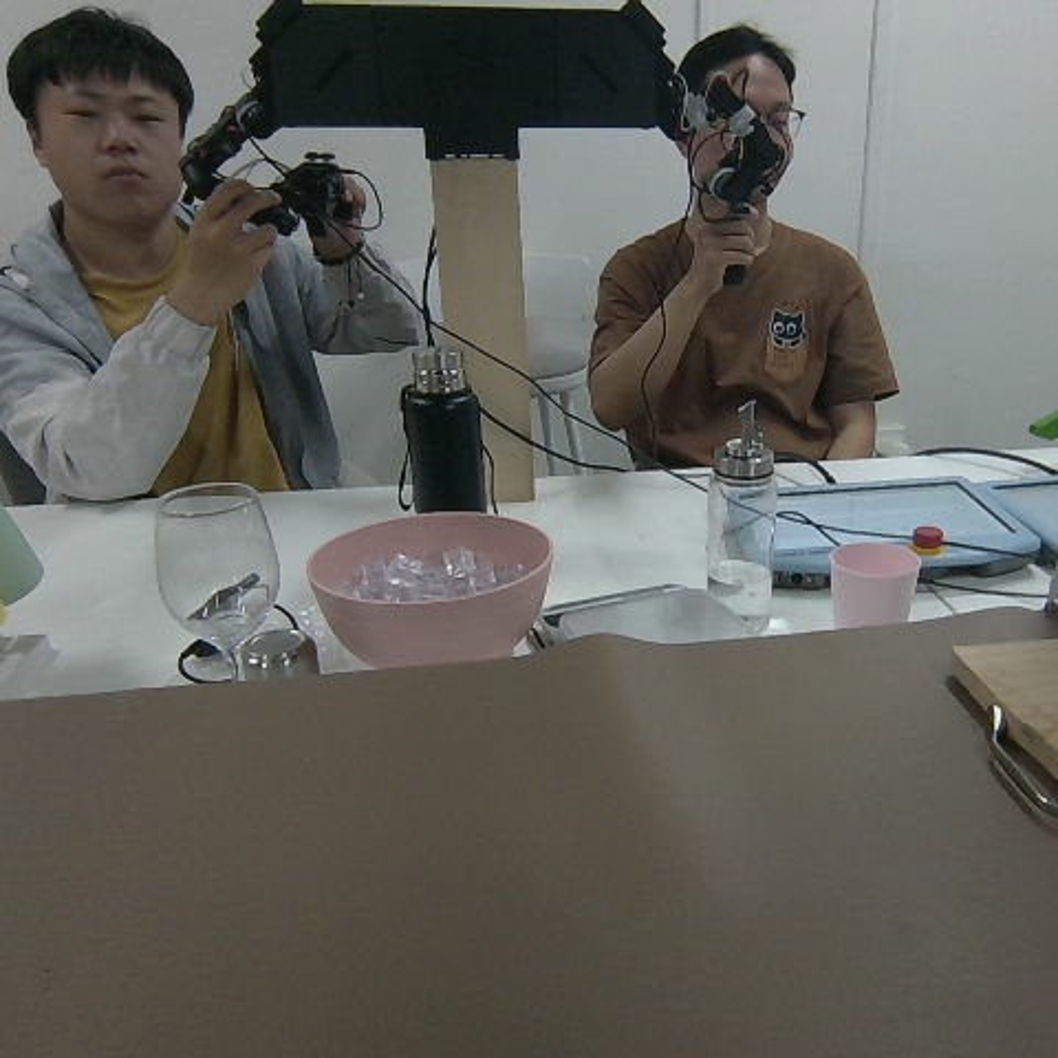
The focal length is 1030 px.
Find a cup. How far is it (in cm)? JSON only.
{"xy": [873, 574], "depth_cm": 89.1}
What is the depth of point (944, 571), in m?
1.00
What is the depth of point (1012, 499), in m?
1.17
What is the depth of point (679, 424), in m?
1.63
